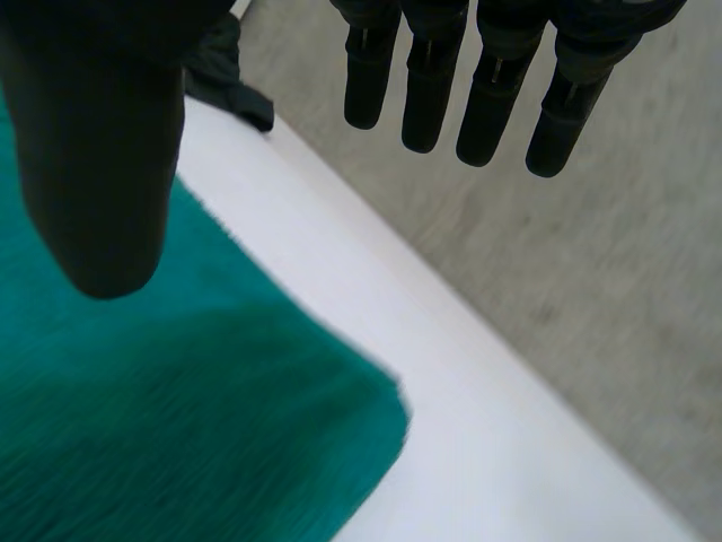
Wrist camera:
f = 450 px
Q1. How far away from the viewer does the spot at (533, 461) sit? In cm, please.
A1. I'd estimate 39.8 cm.

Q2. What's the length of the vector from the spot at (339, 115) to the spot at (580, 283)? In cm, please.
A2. It comes to 47.6 cm.

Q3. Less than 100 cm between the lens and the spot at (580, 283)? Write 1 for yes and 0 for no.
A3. 1

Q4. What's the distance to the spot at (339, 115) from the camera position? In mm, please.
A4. Looks like 779 mm.

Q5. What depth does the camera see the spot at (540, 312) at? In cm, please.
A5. Maybe 62.8 cm.

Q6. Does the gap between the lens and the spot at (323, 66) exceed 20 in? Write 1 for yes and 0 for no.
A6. 1

